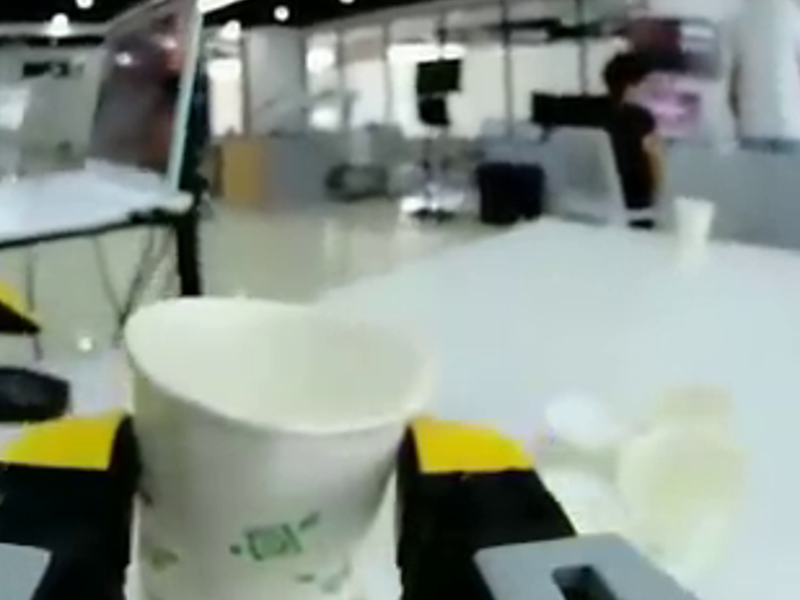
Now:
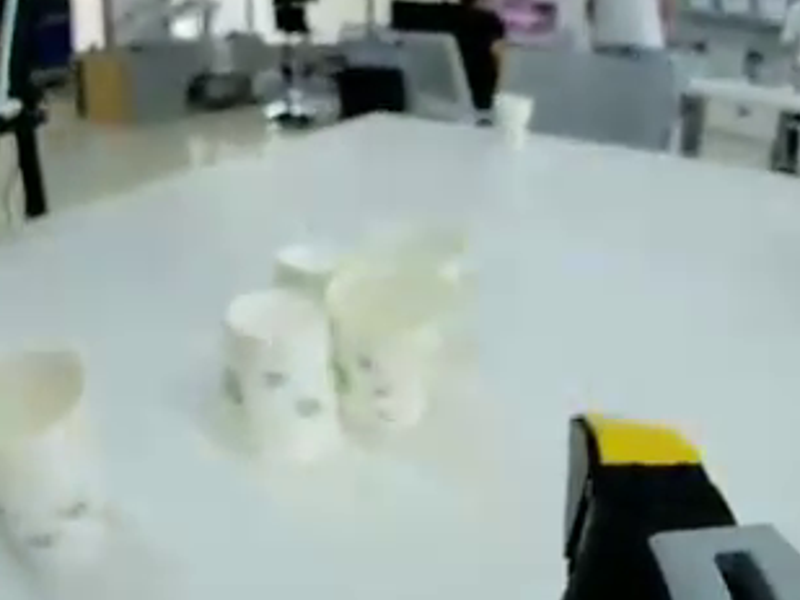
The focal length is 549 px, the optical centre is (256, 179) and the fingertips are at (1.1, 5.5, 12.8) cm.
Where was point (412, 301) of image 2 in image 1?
[700, 477]
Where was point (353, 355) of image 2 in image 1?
[645, 543]
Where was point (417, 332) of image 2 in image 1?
[707, 514]
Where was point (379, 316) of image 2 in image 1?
[668, 495]
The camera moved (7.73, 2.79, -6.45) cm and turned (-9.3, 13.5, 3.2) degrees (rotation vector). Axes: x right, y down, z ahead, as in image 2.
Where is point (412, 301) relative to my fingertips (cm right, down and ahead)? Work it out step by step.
In image 1: (700, 477)
Lens distortion: too large to triangulate
Depth: about 28.6 cm
Right of the camera: about 8.5 cm
Down from the camera: about 6.6 cm
Offset = (right, down, depth) - fingertips = (8.5, 6.6, 28.6) - (1.1, 5.5, 12.8) = (7.4, 1.1, 15.8) cm
Between the fingers? no
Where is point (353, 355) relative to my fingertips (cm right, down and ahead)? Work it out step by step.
In image 1: (645, 543)
Lens distortion: too large to triangulate
Depth: about 27.5 cm
Right of the camera: about 5.1 cm
Down from the camera: about 9.3 cm
Offset = (right, down, depth) - fingertips = (5.1, 9.3, 27.5) - (1.1, 5.5, 12.8) = (4.0, 3.8, 14.7) cm
Between the fingers? no
